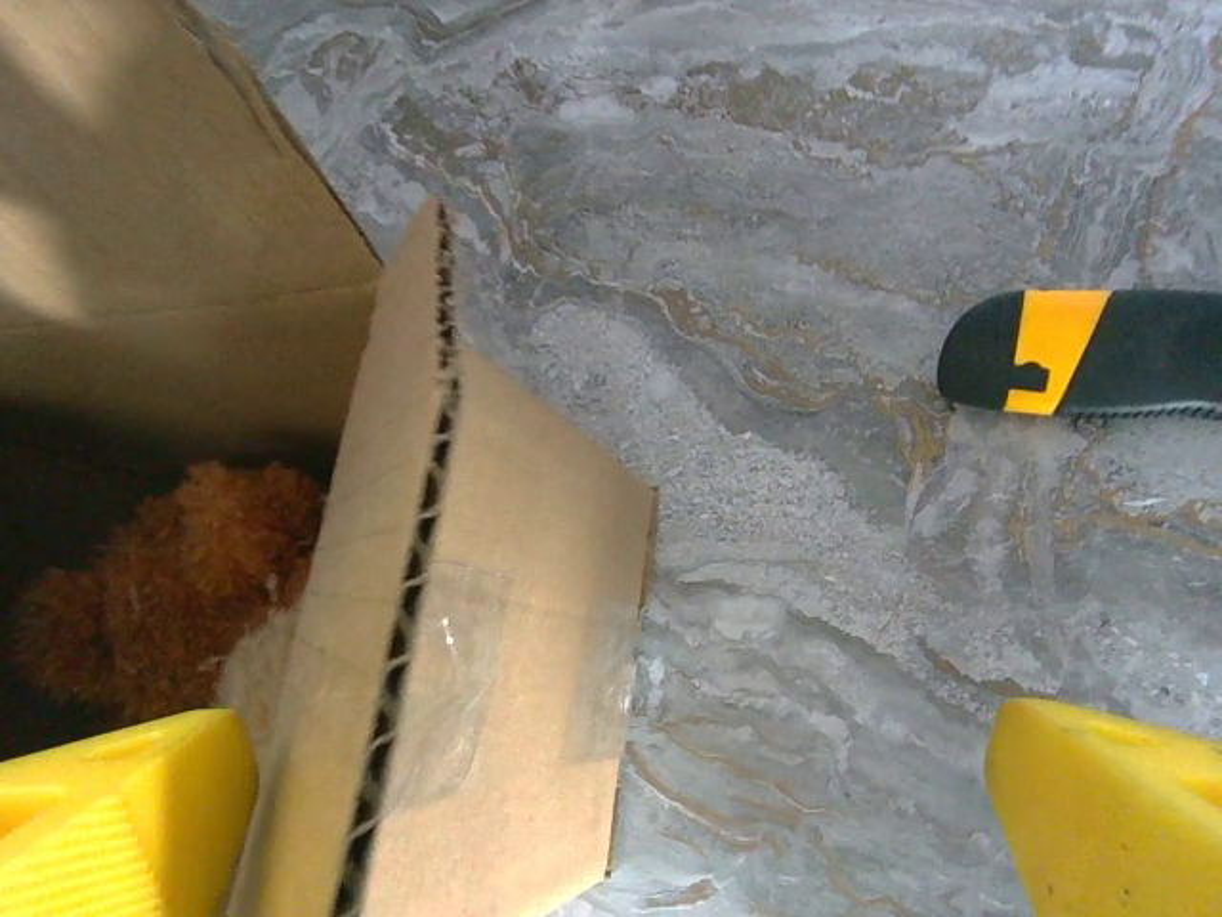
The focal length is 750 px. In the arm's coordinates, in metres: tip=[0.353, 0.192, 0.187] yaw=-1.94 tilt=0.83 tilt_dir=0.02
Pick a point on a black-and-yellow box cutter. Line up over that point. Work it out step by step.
Black-and-yellow box cutter: pixel (1028, 352)
Where the gripper would land: (816, 710)
Gap right in the picture ≈ 0.075 m
Gap up in the picture ≈ 0.102 m
Picture right, in the arm's axes = (cos(yaw), sin(yaw)) = (cos(-1.94), sin(-1.94)) = (-0.361, -0.933)
Picture up, in the arm's axes = (-sin(yaw), cos(yaw)) = (0.933, -0.361)
Move = gap right × picture right + gap up × picture up = 0.075 × (-0.361, -0.933) + 0.102 × (0.933, -0.361) = (0.068, -0.107) m
New position = tip + move = (0.353, 0.192) + (0.068, -0.107) = (0.421, 0.085) m
Length of the move = √(0.068² + (-0.107)²) = 0.127 m
Lined up before the move (within 0.02 m)? 0.127 ≥ 0.02, so no
